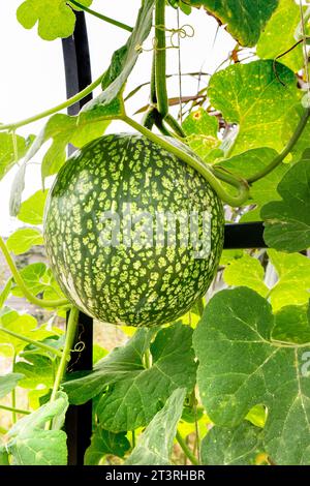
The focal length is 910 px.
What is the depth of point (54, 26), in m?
1.179
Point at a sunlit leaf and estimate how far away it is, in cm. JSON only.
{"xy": [254, 101], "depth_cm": 113.1}
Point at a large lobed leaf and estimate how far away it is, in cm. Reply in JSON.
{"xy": [137, 378], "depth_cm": 110.4}
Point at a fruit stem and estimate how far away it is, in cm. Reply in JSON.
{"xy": [197, 166], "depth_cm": 96.6}
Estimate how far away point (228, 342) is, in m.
0.981
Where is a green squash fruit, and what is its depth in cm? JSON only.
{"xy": [131, 231], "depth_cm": 93.3}
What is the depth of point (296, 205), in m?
1.019
